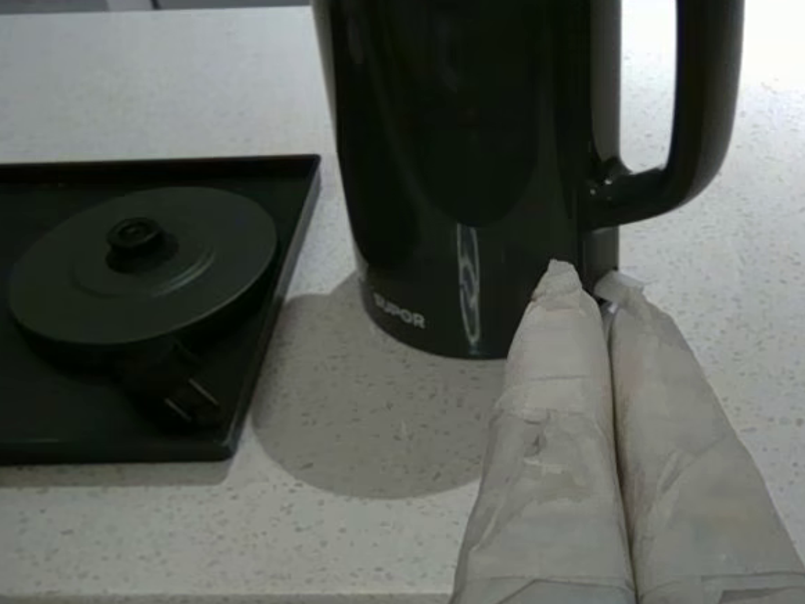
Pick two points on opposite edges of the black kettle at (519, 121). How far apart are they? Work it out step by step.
Actual span ≈ 16.3 cm
Edges: (334, 121), (732, 121)
Apparent span = 732 - 334 = 398 px
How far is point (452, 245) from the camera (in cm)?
38.9
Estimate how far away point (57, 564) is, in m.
0.36
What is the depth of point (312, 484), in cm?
37.9
